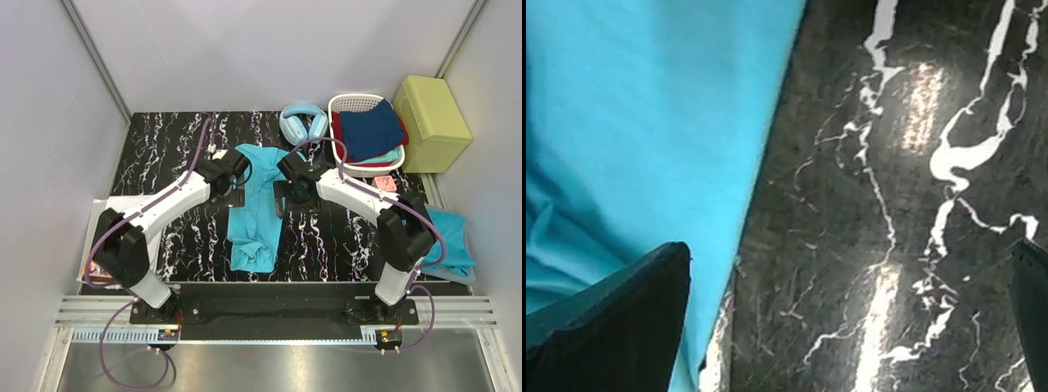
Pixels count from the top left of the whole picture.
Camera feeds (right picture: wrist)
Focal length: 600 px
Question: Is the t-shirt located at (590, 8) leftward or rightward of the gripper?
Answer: Left

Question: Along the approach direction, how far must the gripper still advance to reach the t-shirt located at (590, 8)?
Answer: Around 7.9 centimetres

